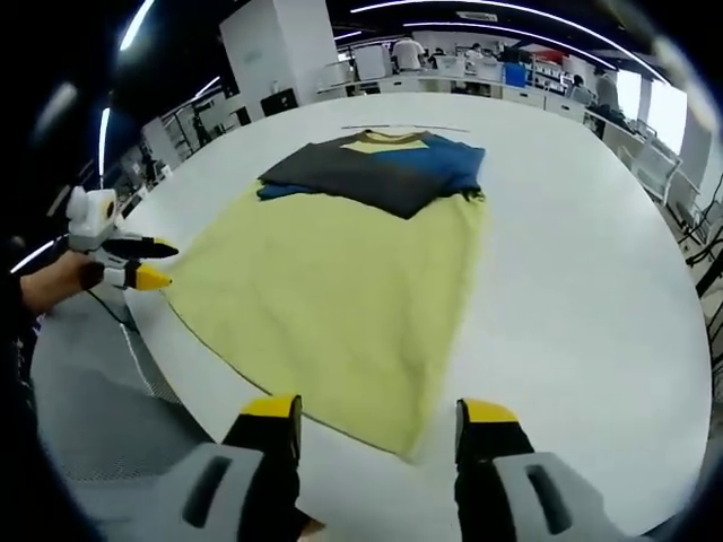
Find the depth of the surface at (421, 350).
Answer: 136 mm
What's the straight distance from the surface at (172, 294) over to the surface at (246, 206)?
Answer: 163 mm
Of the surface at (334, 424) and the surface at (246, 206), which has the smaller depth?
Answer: The surface at (334, 424)
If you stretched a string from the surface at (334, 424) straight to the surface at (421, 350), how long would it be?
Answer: 67 mm
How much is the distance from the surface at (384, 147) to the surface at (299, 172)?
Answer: 138 mm
